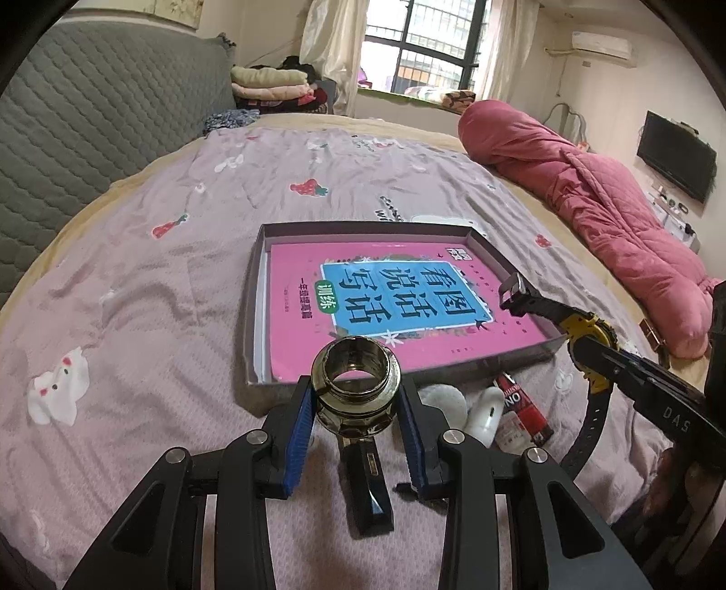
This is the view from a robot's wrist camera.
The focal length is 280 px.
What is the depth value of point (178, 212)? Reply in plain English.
Point (178, 212) has a depth from the camera of 14.4 inches.
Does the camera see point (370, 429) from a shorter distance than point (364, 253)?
Yep
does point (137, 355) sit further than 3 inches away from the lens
Yep
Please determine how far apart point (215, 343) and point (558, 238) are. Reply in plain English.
The distance from point (215, 343) to point (558, 238) is 29.5 inches.
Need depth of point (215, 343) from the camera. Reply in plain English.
Point (215, 343) sits 8.5 inches from the camera.
